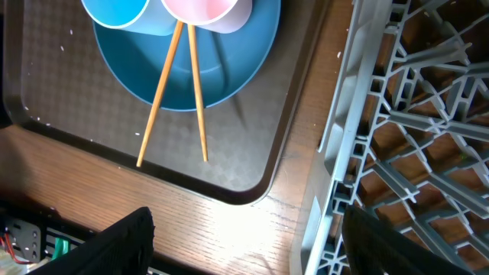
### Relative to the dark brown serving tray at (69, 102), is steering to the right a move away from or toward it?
away from

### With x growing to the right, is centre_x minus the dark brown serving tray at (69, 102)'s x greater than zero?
yes

